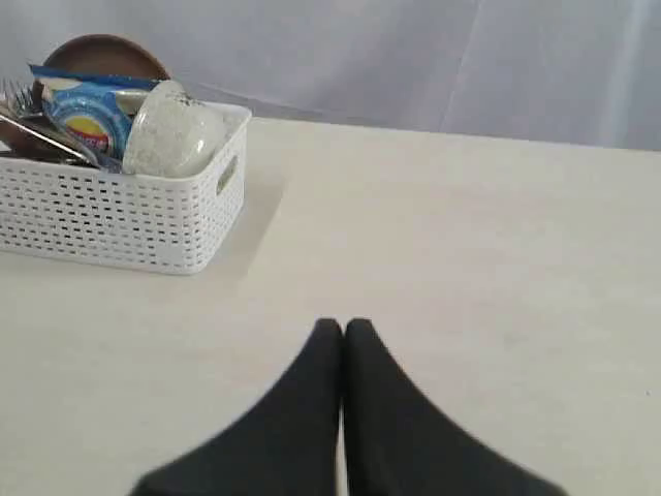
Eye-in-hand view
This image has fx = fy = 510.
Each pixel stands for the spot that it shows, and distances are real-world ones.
Q1. What is the distance between the spot at pixel 225,310 and the spot at pixel 126,378, measured point to point?
A1. 3.2 inches

Q2. Depth check: which is nearer the camera, the spot at pixel 592,96 or the spot at pixel 126,378?
A2. the spot at pixel 126,378

Q3. How much larger is the depth of the spot at pixel 503,130 than that of the spot at pixel 36,183?
A3. 20.8 inches

Q4. The spot at pixel 454,94 from the spot at pixel 36,183, distance?
A4. 27.7 inches

Q5. Say the depth of the spot at pixel 225,310.
A5. 14.9 inches

Q6. Is the spot at pixel 103,155 further back in the scene than the spot at pixel 454,94?
A6. no

